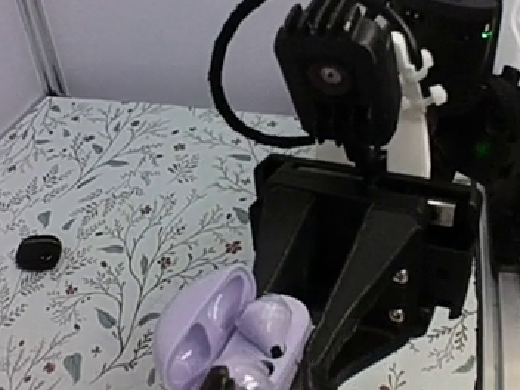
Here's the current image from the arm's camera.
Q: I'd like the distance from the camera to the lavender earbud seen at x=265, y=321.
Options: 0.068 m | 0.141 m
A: 0.141 m
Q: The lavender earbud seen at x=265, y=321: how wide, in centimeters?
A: 1.4 cm
